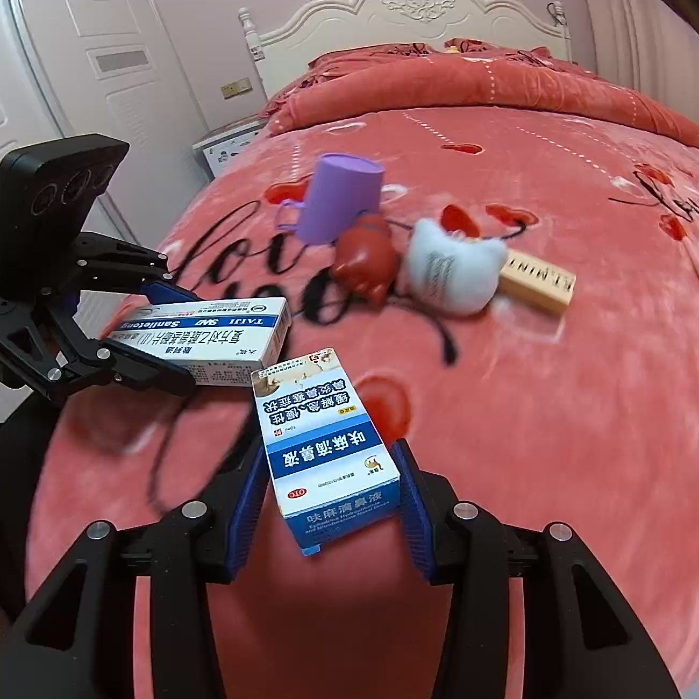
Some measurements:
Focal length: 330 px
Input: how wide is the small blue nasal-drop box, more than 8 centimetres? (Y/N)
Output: N
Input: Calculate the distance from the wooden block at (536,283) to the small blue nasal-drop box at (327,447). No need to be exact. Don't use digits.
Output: Fourteen centimetres
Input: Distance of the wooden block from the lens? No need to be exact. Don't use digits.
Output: Fifteen centimetres
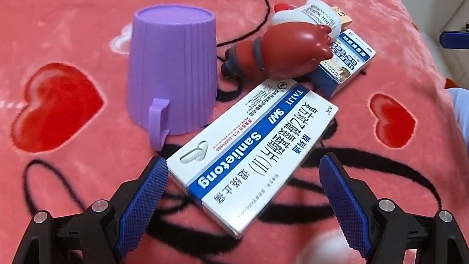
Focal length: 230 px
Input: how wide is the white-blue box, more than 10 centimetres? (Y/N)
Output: N
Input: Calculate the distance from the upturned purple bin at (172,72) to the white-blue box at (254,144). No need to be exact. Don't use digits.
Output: Six centimetres
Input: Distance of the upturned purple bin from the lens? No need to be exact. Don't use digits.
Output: Thirteen centimetres
